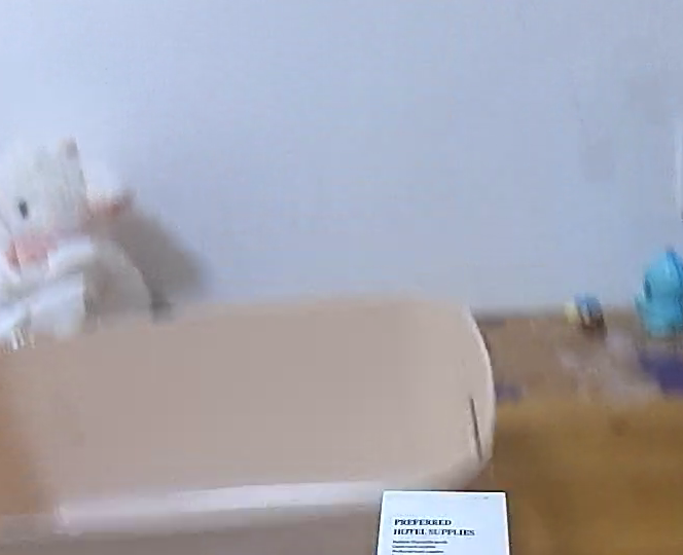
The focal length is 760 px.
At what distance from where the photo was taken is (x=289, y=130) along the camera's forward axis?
2.264ft

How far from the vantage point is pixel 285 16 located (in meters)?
0.662

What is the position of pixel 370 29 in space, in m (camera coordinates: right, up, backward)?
(0.020, 0.218, -0.651)

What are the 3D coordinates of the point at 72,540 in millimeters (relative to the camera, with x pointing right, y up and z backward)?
(-85, -77, -219)

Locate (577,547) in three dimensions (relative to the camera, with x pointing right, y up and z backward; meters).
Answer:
(0.116, -0.131, -0.351)

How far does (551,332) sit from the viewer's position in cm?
63.3

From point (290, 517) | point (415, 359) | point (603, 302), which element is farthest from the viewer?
point (603, 302)

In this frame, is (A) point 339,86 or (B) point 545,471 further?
(A) point 339,86

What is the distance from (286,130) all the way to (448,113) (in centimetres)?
14.4

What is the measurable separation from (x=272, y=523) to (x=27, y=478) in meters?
0.275

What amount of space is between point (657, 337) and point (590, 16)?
27.9 centimetres

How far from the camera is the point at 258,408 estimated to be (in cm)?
41.6

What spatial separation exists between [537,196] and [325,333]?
12.98 inches

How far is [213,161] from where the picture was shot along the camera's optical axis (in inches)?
28.02

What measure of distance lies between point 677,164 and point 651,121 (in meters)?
0.044

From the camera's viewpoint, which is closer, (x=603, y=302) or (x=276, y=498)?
(x=276, y=498)

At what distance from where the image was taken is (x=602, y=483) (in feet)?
1.318

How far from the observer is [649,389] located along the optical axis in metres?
0.510

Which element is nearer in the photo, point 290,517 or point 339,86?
point 290,517

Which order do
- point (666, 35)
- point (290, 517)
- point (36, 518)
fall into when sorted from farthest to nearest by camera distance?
point (666, 35), point (36, 518), point (290, 517)

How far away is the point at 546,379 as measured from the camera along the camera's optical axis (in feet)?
1.781

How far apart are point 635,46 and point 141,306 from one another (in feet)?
1.615

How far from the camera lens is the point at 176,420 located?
1.387ft
